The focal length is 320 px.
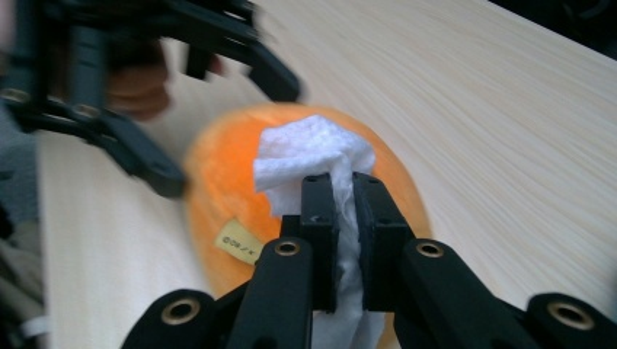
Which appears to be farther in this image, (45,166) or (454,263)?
(45,166)

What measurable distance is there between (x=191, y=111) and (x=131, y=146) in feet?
0.65

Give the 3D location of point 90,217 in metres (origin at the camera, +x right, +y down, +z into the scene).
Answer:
(-0.161, 0.032, 0.234)

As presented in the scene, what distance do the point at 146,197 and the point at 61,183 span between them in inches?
2.89

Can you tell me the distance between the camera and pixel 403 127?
0.976ft

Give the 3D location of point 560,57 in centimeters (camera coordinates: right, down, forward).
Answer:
(30.5, -14.1, 37.9)

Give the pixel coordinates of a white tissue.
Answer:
[313,160]

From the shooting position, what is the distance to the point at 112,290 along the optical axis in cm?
20.0

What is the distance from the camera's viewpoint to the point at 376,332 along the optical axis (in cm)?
8.6

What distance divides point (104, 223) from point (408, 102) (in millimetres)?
288

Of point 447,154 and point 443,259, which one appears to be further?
point 447,154

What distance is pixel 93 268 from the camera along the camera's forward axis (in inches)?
8.24

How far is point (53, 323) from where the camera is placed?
188mm

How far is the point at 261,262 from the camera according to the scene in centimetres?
6.4

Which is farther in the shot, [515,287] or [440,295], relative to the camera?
[515,287]

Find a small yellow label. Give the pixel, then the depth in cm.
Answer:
[239, 242], 11.0 cm

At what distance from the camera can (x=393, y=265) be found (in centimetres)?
7.5

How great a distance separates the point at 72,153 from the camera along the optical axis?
0.899 ft
